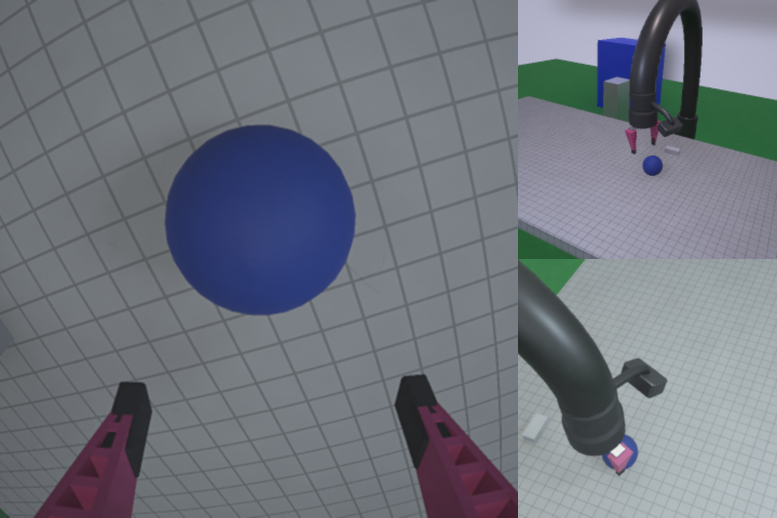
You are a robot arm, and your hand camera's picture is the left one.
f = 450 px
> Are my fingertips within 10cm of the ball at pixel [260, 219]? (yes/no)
Yes
